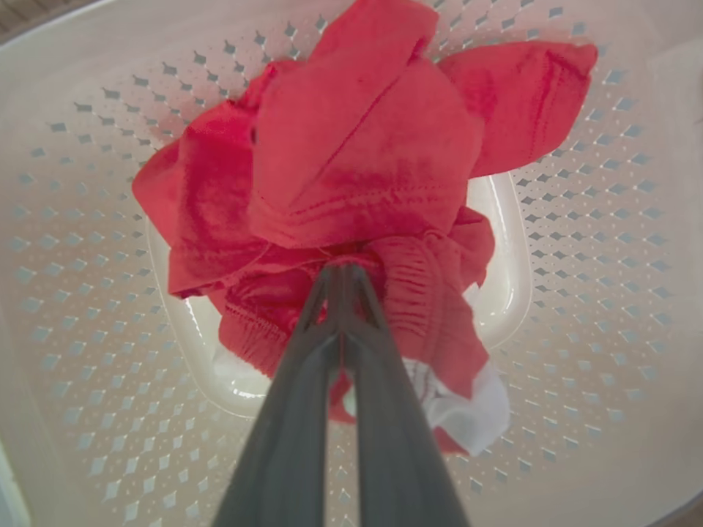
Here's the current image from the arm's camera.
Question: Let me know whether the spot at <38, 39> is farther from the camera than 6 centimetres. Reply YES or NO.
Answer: YES

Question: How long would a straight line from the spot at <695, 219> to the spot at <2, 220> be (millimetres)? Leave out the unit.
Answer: 290

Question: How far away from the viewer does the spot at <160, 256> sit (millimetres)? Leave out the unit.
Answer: 210

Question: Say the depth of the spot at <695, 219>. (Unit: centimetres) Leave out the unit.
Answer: 15.9

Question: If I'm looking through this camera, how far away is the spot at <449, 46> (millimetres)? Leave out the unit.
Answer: 163

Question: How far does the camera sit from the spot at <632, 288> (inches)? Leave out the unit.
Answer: 7.8

